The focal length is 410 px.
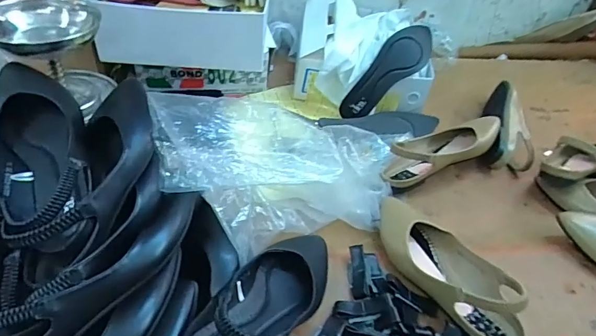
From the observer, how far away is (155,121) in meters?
0.44

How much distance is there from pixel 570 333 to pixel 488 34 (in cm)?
79.3

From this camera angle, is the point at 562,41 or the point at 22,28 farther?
the point at 562,41

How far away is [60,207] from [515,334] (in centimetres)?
46.1

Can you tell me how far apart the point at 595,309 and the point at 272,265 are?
397 mm

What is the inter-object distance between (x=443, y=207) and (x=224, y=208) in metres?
0.36

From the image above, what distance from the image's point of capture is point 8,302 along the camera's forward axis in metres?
0.35

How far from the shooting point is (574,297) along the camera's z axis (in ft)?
1.68

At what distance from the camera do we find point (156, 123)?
0.44 metres

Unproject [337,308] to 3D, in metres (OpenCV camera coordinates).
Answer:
(0.046, 0.161, 0.475)

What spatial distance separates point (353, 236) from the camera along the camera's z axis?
0.58 m

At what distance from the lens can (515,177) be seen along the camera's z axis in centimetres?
72.2

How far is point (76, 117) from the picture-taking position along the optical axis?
1.421ft

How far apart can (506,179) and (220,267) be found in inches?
20.67

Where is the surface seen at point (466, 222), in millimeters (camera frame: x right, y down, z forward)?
(251, 81, 617)

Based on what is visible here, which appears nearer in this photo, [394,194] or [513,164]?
[394,194]

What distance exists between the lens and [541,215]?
2.002ft

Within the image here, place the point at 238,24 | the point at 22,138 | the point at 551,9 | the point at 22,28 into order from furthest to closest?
the point at 551,9
the point at 238,24
the point at 22,28
the point at 22,138

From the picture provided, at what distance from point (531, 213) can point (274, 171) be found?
1.391 feet

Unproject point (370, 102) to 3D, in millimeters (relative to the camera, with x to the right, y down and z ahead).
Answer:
(131, -118, 750)

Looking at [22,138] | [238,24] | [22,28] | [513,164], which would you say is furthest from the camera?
[513,164]

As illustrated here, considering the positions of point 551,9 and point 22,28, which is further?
point 551,9

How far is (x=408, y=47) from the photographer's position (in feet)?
2.44
